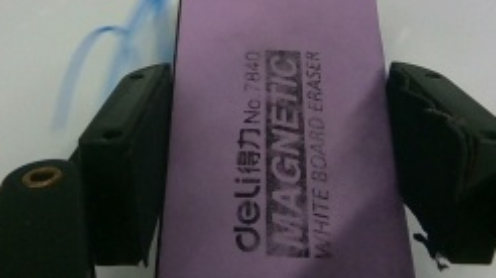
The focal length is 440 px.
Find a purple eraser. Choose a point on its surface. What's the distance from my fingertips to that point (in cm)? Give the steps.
Where the fingertips would meet: at (275, 112), depth ≈ 11.4 cm
Purple eraser: at (287, 244), depth ≈ 7.7 cm
Forward = object depth − fingertip depth = 7.7 − 11.4 = -3.7 cm
Right of the fingertips ≈ -0.1 cm
Down from the fingertips ≈ 2.1 cm
Distance = √(forward² + right² + down²) = √((-3.7)² + (-0.1)² + 2.1²) = 4.3 cm
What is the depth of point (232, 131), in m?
0.086
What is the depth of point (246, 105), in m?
0.088
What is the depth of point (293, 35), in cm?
9.6
